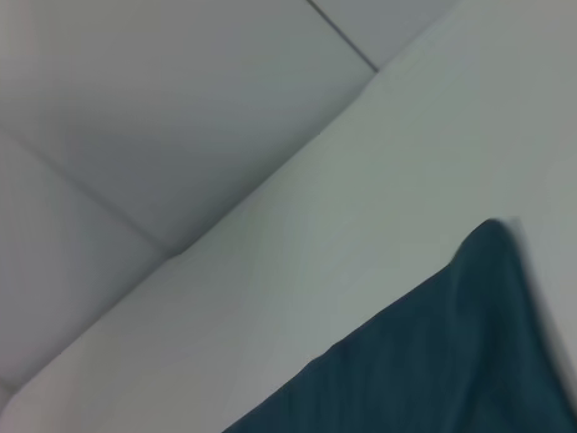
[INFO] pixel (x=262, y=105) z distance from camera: 88.8 cm
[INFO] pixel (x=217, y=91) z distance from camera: 88.3 cm
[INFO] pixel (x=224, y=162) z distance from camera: 93.5 cm
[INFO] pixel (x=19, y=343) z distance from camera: 113.5 cm
